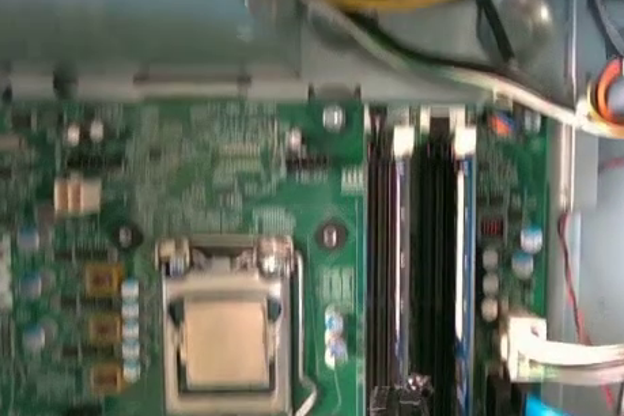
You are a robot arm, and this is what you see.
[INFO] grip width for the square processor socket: 3.1 centimetres
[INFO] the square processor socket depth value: 19.6 centimetres
